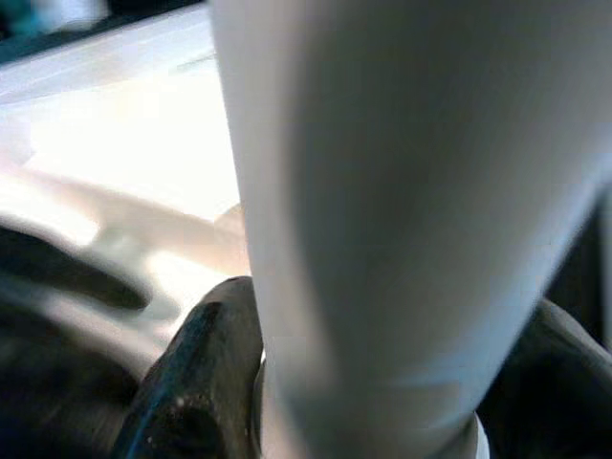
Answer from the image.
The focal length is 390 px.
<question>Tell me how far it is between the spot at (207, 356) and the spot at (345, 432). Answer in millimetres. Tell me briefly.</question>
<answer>About 25 millimetres, straight-line.</answer>
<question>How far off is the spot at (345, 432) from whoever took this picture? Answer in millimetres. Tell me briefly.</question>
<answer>I'd estimate 62 millimetres.</answer>
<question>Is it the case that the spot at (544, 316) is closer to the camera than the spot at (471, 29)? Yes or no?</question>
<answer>no</answer>
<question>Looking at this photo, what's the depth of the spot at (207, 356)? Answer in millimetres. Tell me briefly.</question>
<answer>It's 62 millimetres away.</answer>
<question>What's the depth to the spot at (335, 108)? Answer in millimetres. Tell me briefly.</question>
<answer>I'd estimate 47 millimetres.</answer>
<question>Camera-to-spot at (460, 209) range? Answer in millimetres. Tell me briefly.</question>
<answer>Around 51 millimetres.</answer>
